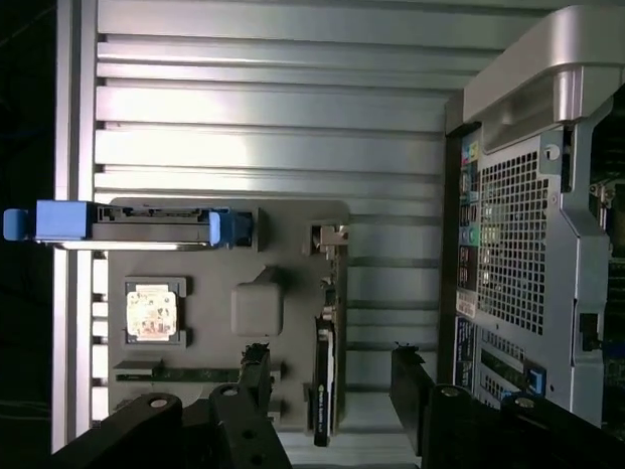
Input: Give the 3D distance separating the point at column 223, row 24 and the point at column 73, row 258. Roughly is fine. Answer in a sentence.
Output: The distance is about 26 centimetres.
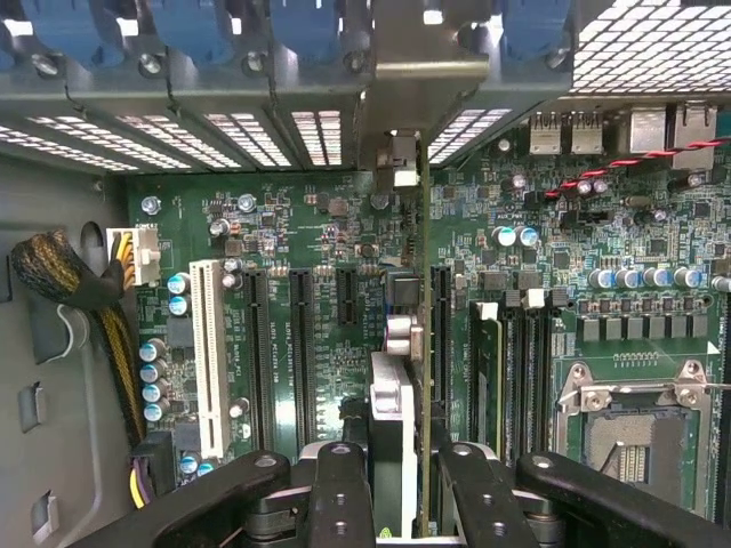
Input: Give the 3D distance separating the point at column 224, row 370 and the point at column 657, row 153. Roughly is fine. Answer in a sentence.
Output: The distance is about 19 centimetres.
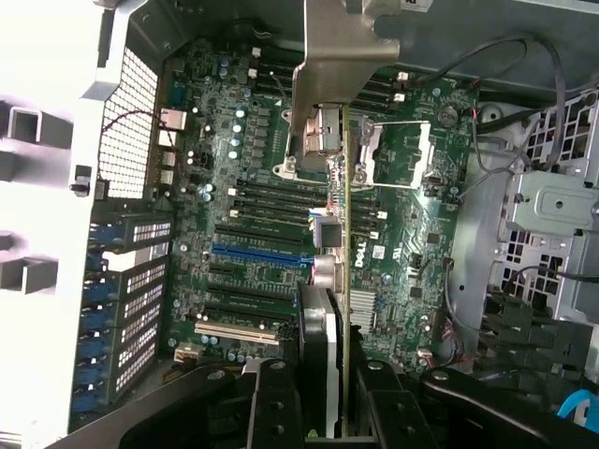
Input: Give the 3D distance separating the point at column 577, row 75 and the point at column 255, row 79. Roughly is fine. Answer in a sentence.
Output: The distance is about 29 centimetres.
